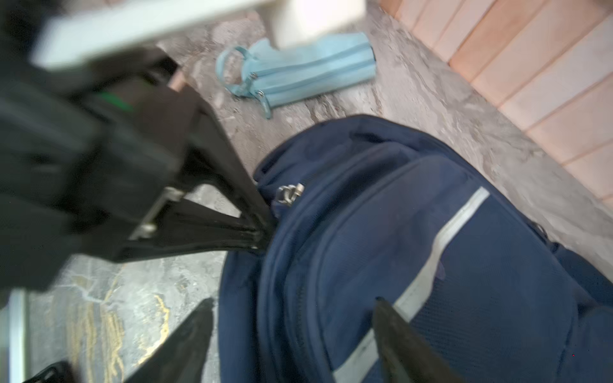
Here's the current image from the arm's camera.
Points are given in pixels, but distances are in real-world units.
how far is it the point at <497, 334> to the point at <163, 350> Approx. 198 millimetres
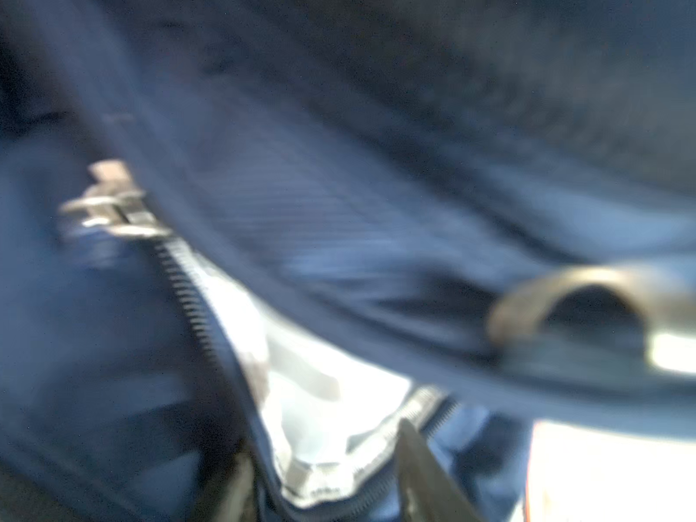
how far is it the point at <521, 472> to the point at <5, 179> Approx. 219 millimetres
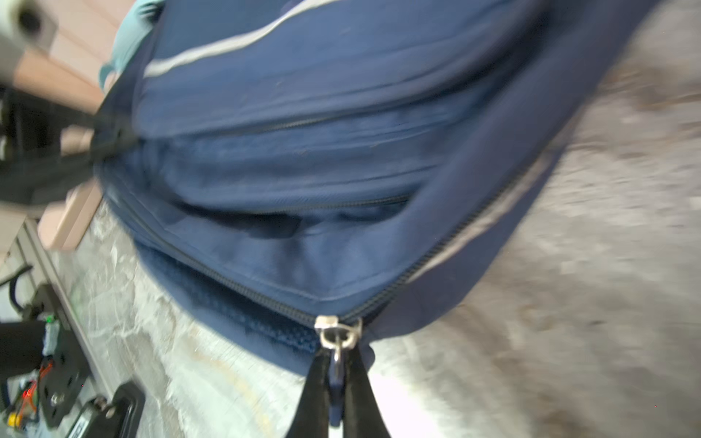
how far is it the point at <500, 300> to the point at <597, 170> Approx. 81 millimetres
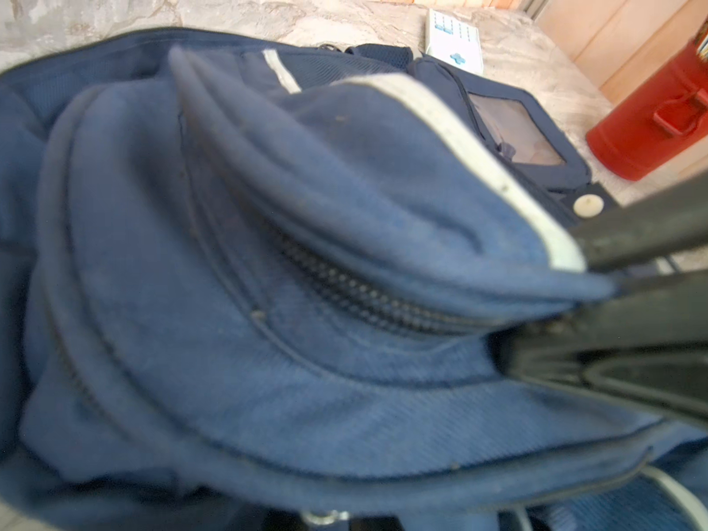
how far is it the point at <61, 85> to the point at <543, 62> Approx. 640 millimetres
